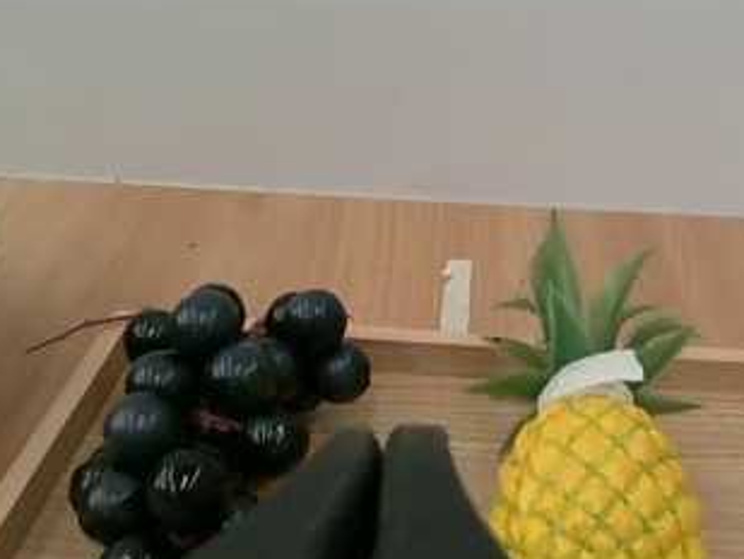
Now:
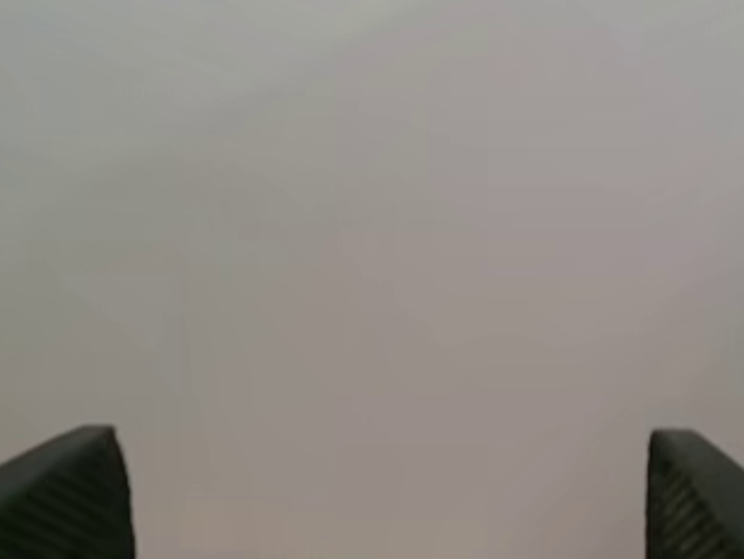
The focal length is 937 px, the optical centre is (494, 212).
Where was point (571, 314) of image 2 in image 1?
out of view
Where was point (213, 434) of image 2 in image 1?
[438, 22]
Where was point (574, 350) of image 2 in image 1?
out of view
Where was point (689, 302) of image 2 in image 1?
out of view
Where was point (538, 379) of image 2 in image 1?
out of view
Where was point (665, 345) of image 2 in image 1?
out of view
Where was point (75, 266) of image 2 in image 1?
out of view
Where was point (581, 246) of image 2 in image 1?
out of view
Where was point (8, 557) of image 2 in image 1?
on the gripper
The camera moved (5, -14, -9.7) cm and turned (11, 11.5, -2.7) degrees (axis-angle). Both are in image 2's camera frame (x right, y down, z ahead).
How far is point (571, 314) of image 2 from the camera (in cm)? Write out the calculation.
In image 1: out of view, so can't triangulate
Estimated depth ≈ 57.0 cm
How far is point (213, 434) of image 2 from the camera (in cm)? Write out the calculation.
In image 1: (438, 22)
Lens distortion: small
With the camera's turn undone = (438, 22) rotated by (-11, -11.5, 2.7) degrees = (252, 195)
Parallax in y = 195 - 434 = -239 px
Pixels from centre = 195 - 212 = -17 px
Depth = (focal length × move down - pixels from centre × move ahead) / parallax = (937 × (-14) - (-17) × (-9.7)) / (-239) = (-13118 - 164.9) / (-239) = -13282.9 / (-239) = 55.6 cm
